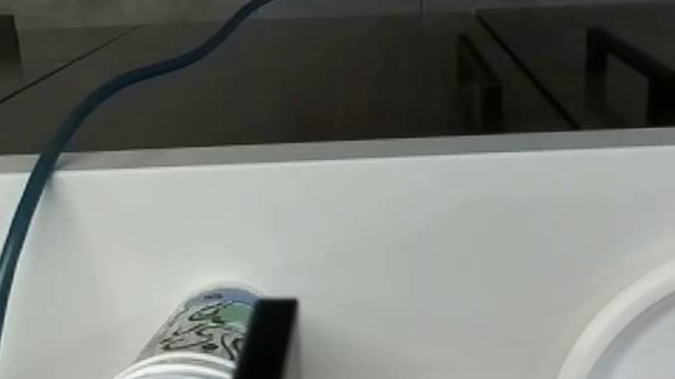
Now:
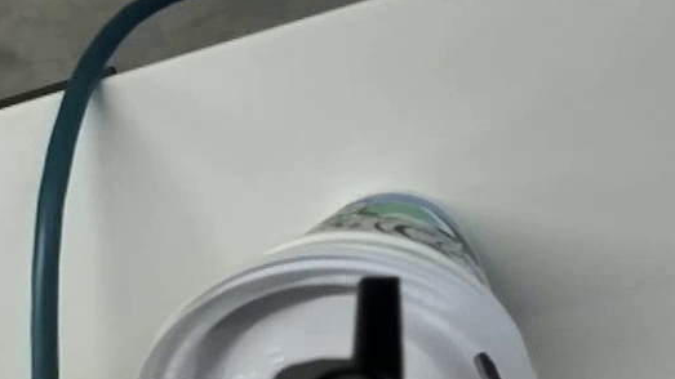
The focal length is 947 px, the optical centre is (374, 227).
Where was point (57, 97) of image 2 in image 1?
[21, 178]
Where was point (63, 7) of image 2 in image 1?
out of view
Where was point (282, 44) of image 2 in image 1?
[184, 177]
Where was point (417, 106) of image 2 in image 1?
[264, 234]
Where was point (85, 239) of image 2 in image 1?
[22, 271]
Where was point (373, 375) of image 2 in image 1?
on the gripper
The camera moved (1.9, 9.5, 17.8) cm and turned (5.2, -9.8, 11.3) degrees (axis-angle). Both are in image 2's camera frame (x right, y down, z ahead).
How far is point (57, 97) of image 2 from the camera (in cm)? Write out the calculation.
In image 1: (21, 178)
Lens distortion: small
Corrected for the turn = (21, 178) rotated by (-5.2, 9.8, -11.3) degrees = (200, 315)
Parallax in y = 315 - 97 = 218 px
Pixels from centre = 315 - 227 = 88 px
Depth = (focal length * move down - pixels from centre * move ahead) / parallax = (947 * 9.5 - 88 * 17.8) / 218 = (8996.5 - 1566.4) / 218 = 7430.1 / 218 = 34.1 cm
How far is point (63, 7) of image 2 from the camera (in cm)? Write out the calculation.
In image 1: out of view, so can't triangulate
Depth ≈ 126.6 cm
